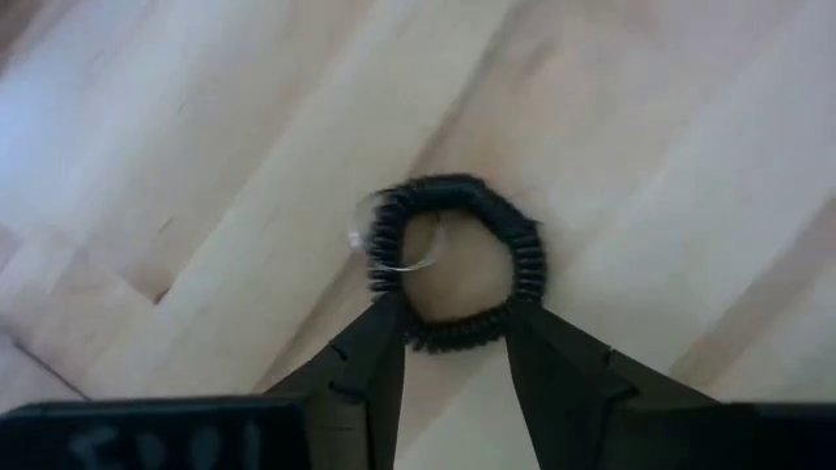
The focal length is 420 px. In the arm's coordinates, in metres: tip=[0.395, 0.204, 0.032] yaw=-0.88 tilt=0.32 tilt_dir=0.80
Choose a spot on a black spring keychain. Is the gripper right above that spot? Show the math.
Black spring keychain: pixel (453, 277)
Where the gripper would land: (456, 294)
Offset right in the picture ≈ -0.001 m
Offset up in the picture ≈ 0.005 m
Picture right, in the arm's axes = (cos(yaw), sin(yaw)) = (cos(-0.88), sin(-0.88)) = (0.637, -0.771)
Picture up, in the arm's axes = (-sin(yaw), cos(yaw)) = (0.771, 0.637)
Move = offset right × picture right + offset up × picture up = -0.001 × (0.637, -0.771) + 0.005 × (0.771, 0.637) = (0.003, 0.004) m
Goal = tip + move = (0.395, 0.204) + (0.003, 0.004) = (0.398, 0.208) m
Length of the move = √(0.003² + 0.004²) = 0.005 m
Lined up (within 0.02 m)? 0.005 < 0.02, so yes
